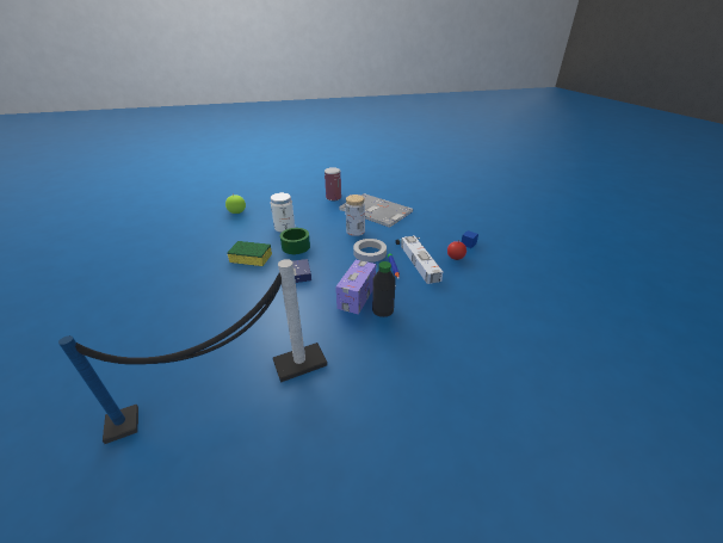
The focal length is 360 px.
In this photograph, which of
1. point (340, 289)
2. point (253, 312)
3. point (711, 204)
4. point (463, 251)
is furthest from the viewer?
point (711, 204)

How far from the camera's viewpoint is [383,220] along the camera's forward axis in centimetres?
135.5

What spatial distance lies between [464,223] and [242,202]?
0.847m

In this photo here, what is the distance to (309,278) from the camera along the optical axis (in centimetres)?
106.2

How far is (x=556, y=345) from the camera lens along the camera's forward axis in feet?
2.801

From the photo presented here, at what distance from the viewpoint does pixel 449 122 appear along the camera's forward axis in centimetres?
265.5

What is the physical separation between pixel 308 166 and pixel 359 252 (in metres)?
0.905

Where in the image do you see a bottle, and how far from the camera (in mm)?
(383, 290), 888 mm

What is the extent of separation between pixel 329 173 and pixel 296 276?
1.897ft

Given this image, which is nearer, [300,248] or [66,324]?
[66,324]

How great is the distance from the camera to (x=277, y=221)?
1274mm

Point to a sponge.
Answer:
[249, 253]

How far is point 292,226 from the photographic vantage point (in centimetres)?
130.4

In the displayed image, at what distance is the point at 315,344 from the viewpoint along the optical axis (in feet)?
2.762

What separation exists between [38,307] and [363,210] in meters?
0.943

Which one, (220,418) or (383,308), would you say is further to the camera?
(383,308)

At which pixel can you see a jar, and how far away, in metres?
(354,215), 1.226 metres

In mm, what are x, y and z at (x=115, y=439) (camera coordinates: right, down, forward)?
(-446, 304, 669)

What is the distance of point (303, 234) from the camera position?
4.031 feet

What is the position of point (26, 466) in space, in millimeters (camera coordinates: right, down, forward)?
(-574, 333, 636)
